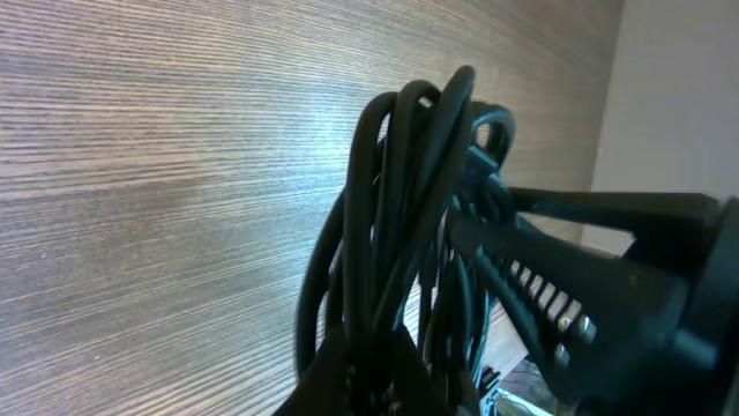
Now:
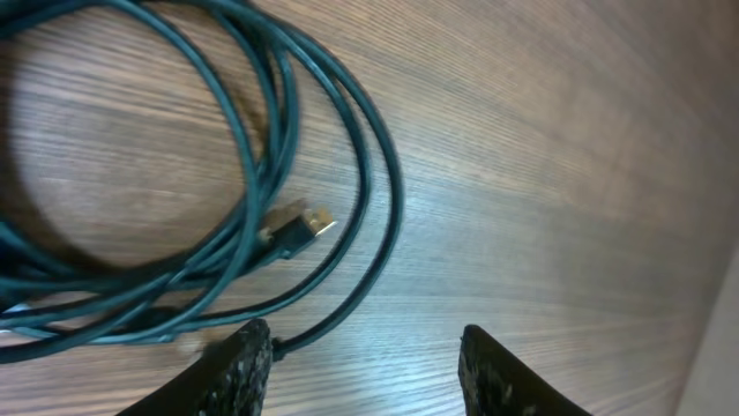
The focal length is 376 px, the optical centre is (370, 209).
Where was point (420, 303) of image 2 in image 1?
hidden
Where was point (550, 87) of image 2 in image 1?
[429, 67]
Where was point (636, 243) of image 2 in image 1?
[520, 166]
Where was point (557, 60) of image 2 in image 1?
[430, 44]
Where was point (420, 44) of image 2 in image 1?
[320, 66]
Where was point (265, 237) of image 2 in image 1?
moved
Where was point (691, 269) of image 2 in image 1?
[565, 174]
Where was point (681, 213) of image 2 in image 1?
[551, 133]
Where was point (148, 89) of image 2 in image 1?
[118, 167]
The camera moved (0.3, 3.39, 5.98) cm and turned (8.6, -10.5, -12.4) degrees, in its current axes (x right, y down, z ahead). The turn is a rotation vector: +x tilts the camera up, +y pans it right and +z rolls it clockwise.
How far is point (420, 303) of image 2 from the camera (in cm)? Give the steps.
Same point in image 1: hidden, so can't triangulate
Depth by eye ≈ 25.7 cm
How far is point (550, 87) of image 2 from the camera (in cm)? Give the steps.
Same point in image 1: (429, 67)
Lens distortion: small
Corrected for the turn = (429, 67) rotated by (-8.6, 10.5, 12.4) degrees = (522, 146)
Disparity in y = 146 - 87 = 59 px
Pixels from centre = 146 - 209 = -63 px
Depth = (focal length × move down - pixels from centre × move ahead) / disparity = (376 × 3.39 - (-63) × 5.98) / 59 = (1274.64 - (-376.74)) / 59 = 1651.38 / 59 = 28.0 cm
